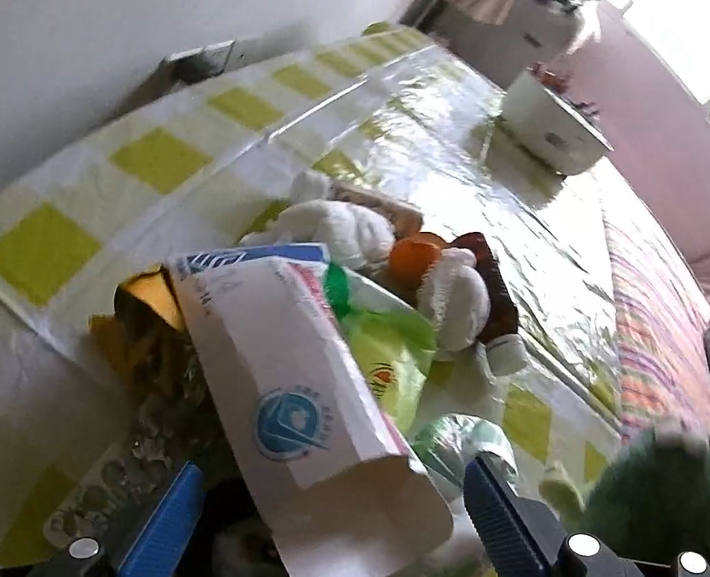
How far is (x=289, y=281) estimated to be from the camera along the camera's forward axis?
0.512ft

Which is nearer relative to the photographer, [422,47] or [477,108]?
[477,108]

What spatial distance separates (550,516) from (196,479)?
94mm

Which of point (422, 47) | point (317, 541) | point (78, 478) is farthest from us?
point (422, 47)

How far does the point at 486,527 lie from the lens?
3.58 inches

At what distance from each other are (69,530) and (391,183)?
362 millimetres

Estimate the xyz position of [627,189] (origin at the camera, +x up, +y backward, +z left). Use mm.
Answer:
(356, -1134, -882)

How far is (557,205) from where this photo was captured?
616mm

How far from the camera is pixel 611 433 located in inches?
14.20

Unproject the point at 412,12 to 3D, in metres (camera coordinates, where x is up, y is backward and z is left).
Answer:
(1.143, -1.437, -0.244)

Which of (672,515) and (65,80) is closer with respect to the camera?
(672,515)

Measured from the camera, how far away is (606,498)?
0.143 metres

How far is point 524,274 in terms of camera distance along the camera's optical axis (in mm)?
423

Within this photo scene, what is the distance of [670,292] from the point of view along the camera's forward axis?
806 mm

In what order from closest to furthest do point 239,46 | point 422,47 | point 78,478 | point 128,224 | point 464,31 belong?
point 78,478 → point 128,224 → point 239,46 → point 422,47 → point 464,31

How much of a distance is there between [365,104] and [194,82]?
30.3 cm

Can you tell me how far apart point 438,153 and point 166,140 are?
31.5cm

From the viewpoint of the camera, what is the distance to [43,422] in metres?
0.144

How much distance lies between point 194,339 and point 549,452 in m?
0.288

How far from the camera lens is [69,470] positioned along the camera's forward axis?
139 millimetres

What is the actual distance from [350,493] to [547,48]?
209.7 centimetres

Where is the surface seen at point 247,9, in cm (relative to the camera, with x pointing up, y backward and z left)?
(50.9, -61.3, 17.8)
